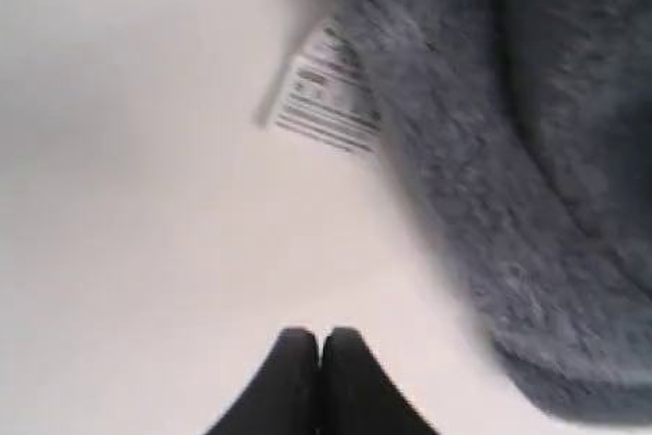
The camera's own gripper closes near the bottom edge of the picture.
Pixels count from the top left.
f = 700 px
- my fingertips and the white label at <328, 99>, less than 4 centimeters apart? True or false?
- False.
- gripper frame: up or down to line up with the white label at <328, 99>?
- Up.
